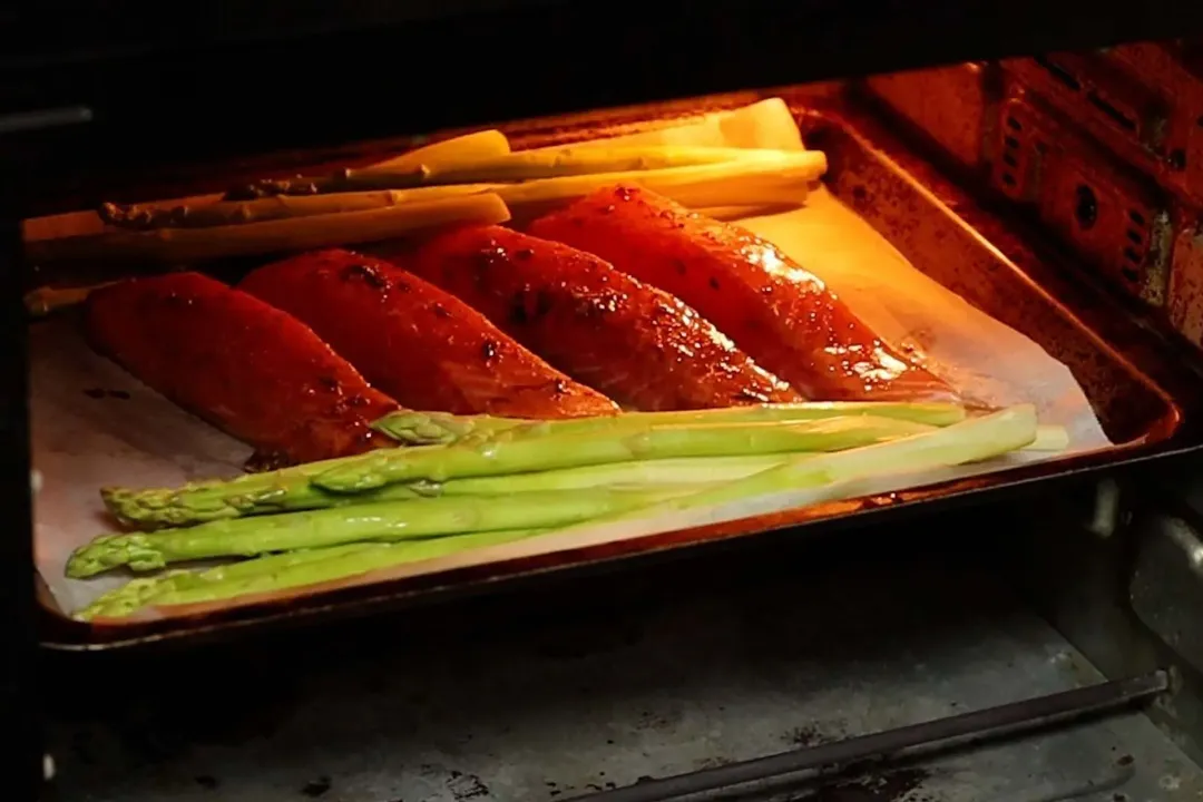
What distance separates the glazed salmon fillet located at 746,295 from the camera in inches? approximately 28.9 inches
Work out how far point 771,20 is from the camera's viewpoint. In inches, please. approximately 22.4 inches
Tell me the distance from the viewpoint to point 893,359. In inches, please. approximately 28.4 inches
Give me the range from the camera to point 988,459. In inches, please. approximately 26.7 inches
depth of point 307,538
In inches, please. approximately 25.5 inches
